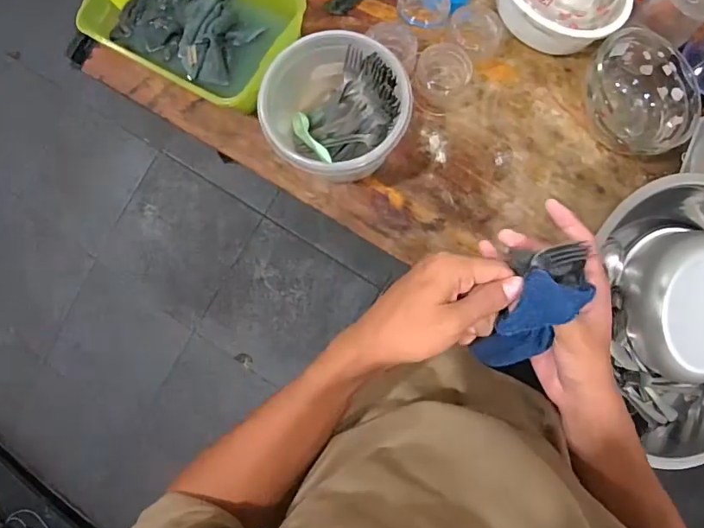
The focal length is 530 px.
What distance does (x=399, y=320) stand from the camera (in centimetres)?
39.1

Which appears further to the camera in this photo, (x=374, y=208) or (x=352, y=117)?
(x=374, y=208)

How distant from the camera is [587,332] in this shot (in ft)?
1.301

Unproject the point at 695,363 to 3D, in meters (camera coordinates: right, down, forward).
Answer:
(0.459, 0.134, 0.592)

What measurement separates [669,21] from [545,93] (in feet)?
0.742

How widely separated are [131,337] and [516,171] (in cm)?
120.9

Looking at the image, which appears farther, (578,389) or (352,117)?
(352,117)

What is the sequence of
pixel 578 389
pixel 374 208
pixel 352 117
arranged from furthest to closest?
pixel 374 208, pixel 352 117, pixel 578 389

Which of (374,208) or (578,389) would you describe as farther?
(374,208)

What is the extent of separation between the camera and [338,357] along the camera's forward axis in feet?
1.316

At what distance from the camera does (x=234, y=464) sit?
0.401 metres

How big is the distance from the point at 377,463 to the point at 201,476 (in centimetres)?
14.5

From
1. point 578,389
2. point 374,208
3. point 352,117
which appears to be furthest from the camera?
point 374,208

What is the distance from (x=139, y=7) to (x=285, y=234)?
837mm

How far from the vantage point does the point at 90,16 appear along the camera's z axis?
67.8 cm

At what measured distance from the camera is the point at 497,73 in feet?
2.420

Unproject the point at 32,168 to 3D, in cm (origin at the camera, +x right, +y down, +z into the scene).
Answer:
(-105.3, -31.3, 150.4)

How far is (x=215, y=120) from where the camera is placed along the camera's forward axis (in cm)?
76.3

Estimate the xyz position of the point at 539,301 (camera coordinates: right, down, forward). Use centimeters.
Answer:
(14.7, 2.9, 39.7)

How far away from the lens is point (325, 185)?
763mm

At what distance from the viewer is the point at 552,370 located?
1.426ft

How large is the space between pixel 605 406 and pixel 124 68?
812 mm

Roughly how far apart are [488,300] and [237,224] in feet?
3.879
